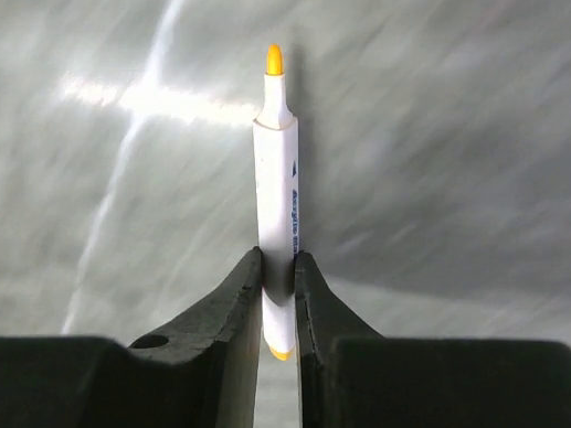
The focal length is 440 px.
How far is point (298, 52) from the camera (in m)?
0.12
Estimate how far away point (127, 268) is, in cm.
17.3
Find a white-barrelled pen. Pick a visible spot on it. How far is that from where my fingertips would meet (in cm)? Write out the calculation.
Where the fingertips would meet: at (278, 262), depth: about 14.9 cm
White-barrelled pen: at (275, 125), depth: about 12.0 cm
Forward = object depth - fingertip depth = 12.0 - 14.9 = -2.9 cm
Right of the fingertips: about 0.0 cm
Down from the fingertips: about -4.2 cm
Total distance = sqrt(forward^2 + right^2 + down^2) = sqrt((-2.9)^2 + 0.0^2 + (-4.2)^2) = 5.1 cm
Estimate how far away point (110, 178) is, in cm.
15.3
